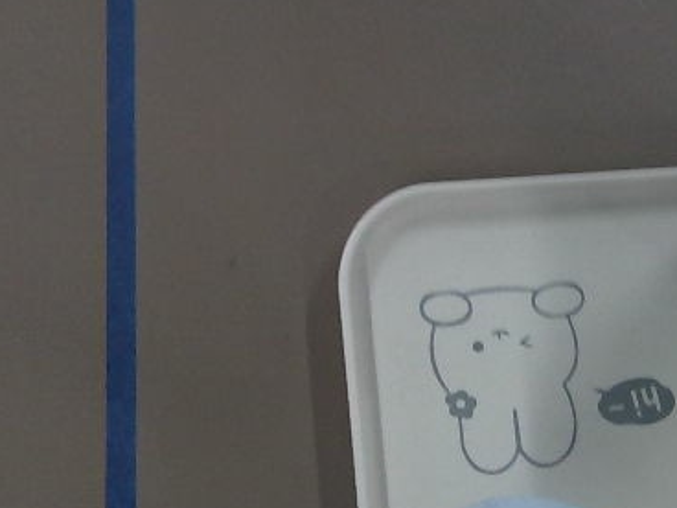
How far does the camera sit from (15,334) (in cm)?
29.0

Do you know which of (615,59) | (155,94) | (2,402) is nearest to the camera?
(2,402)

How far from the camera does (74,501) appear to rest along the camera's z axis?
0.926 ft

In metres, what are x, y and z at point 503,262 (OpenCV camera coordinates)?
(0.060, 0.003, 0.308)

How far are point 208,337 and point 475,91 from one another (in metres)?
0.135

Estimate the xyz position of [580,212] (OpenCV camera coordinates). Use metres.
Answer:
(0.089, -0.015, 0.315)

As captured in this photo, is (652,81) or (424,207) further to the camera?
(652,81)

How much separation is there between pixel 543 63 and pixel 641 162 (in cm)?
5.3

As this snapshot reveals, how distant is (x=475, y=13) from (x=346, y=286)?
12.0cm

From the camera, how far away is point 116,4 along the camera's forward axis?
314 mm

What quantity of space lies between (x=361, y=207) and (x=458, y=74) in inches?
2.53

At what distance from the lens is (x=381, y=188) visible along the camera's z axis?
311 millimetres

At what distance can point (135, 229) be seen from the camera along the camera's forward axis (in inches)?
11.82

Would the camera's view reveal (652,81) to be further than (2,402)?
Yes

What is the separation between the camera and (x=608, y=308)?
1.014ft

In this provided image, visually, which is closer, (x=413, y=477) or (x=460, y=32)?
(x=413, y=477)

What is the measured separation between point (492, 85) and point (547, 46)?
2.8cm

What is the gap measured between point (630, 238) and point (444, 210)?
7.1 cm

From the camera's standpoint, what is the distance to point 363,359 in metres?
0.290

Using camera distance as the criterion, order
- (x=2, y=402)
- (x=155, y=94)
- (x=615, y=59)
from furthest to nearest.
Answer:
(x=615, y=59) > (x=155, y=94) > (x=2, y=402)

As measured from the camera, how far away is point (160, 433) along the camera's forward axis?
288 mm

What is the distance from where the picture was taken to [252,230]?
304mm

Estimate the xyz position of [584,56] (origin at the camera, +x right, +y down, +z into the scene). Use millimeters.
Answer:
(95, -76, 329)
